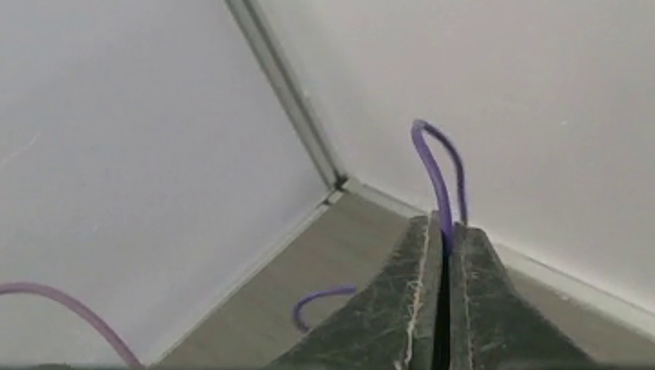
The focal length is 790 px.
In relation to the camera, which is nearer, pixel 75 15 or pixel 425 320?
pixel 425 320

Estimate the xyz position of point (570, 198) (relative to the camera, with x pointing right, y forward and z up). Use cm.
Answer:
(24.5, 76.6, -1.4)

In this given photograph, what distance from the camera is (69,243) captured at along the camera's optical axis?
100.8 cm

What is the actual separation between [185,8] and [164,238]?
0.301m

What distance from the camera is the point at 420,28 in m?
0.772

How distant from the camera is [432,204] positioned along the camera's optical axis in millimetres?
1032

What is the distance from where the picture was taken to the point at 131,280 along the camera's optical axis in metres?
1.074

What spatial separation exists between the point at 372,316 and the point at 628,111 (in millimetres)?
575

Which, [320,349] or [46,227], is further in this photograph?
[46,227]

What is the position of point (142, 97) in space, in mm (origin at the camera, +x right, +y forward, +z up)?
(-219, 1001, 109)

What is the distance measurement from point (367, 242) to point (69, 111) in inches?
15.42

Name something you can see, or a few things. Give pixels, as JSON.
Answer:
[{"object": "thin dark cable", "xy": [425, 155]}]

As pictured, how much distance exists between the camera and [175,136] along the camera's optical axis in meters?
1.042

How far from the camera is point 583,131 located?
0.679m

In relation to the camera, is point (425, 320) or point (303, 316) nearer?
point (425, 320)

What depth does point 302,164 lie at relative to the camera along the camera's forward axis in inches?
46.11

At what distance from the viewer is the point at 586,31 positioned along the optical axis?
592mm

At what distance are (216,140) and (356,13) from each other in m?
0.317
